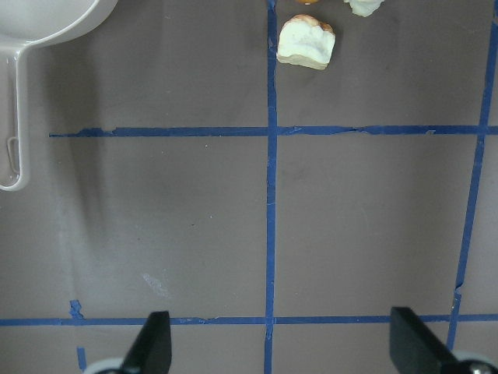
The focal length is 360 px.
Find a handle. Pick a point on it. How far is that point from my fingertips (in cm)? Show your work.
Where the fingertips would meet: at (277, 317), depth ≈ 16.0 cm
Handle: at (14, 171), depth ≈ 37.0 cm
Forward = object depth - fingertip depth = 37.0 - 16.0 = 21.0 cm
Right of the fingertips ≈ -25.4 cm
Down from the fingertips ≈ -7.3 cm
Straight-line distance = sqrt(forward^2 + right^2 + down^2) = sqrt(21.0^2 + (-25.4)^2 + (-7.3)^2) = 33.8 cm
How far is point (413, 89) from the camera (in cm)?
35.5
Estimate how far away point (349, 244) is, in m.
0.381
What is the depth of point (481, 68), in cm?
35.0
